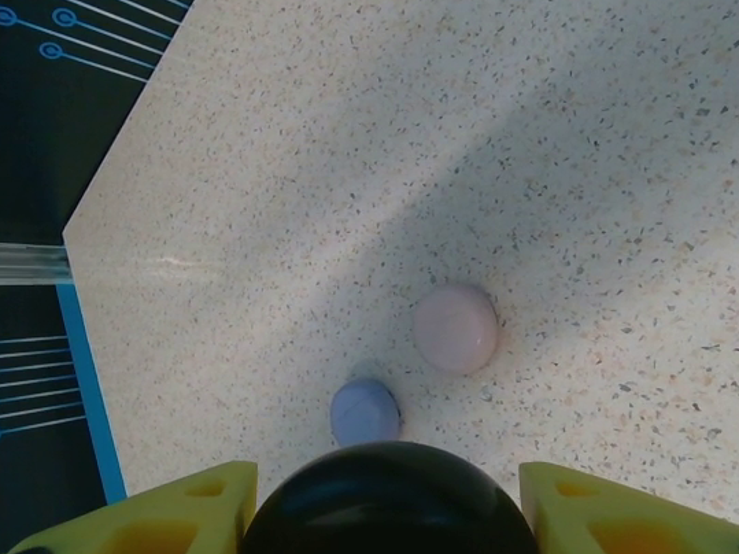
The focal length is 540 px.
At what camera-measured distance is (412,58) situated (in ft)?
1.064

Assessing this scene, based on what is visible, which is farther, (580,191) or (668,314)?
(580,191)

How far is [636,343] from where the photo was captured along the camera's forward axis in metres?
0.237

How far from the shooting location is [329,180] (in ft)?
1.214

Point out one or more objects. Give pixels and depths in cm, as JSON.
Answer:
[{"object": "pink case", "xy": [455, 328], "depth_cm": 27.9}, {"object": "lilac case", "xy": [365, 410], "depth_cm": 32.0}, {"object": "round black charging case", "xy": [390, 540], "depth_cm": 7.6}]

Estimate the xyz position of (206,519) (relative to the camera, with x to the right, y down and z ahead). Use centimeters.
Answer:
(-2.2, 3.2, 7.1)

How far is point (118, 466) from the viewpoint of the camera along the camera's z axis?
59.9 cm

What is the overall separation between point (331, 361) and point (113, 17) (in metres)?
0.364

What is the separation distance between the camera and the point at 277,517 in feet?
0.260

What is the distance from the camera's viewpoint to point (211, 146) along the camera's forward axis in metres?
0.465

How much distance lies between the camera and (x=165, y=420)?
517 millimetres

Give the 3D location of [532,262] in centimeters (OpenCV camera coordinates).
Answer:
(8.3, -0.7, 27.1)

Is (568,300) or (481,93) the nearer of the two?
(568,300)

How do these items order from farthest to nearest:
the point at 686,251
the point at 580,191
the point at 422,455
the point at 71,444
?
the point at 71,444 > the point at 580,191 > the point at 686,251 > the point at 422,455

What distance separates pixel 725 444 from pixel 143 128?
54.8 cm

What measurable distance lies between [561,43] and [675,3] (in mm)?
51

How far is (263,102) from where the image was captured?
420 mm

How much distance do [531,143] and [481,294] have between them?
8.1 centimetres
